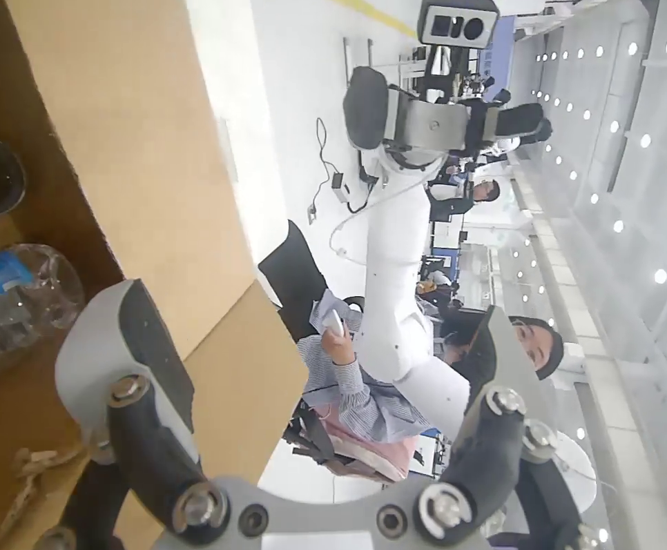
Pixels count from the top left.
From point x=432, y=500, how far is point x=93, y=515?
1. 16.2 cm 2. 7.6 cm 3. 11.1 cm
2.
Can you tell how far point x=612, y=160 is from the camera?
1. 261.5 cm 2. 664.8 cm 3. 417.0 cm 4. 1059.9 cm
2.
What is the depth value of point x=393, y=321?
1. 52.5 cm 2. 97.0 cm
1.
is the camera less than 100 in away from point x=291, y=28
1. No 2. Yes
2.
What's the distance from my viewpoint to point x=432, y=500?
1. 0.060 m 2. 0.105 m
1.
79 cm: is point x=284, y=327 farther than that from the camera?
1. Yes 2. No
2.
